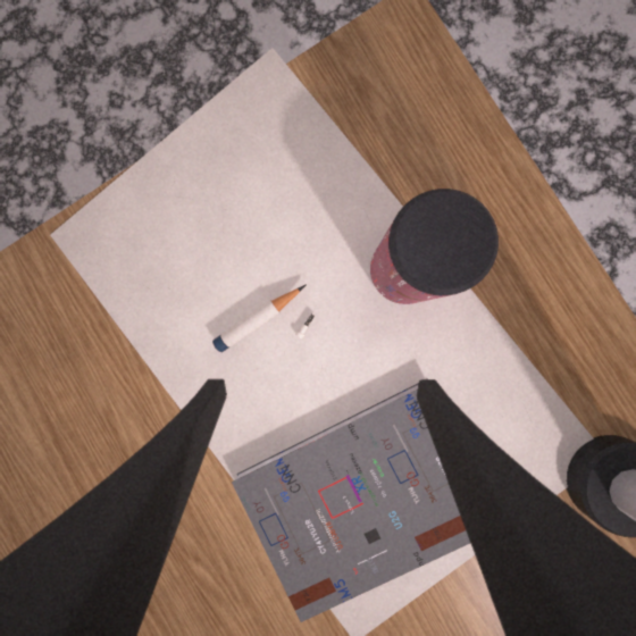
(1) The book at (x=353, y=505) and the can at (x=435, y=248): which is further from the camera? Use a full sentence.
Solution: Comparing the book at (x=353, y=505) with the can at (x=435, y=248), the object at greater depth is the book.
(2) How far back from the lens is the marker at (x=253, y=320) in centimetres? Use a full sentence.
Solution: The range from the camera to the marker at (x=253, y=320) is 29.3 centimetres.
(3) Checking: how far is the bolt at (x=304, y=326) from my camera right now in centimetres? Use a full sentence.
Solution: Along the camera's viewing axis, the bolt at (x=304, y=326) is 29.9 centimetres out.
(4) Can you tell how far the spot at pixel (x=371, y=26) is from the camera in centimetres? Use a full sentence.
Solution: In this image, the depth of the spot at pixel (x=371, y=26) is roughly 30.8 centimetres.
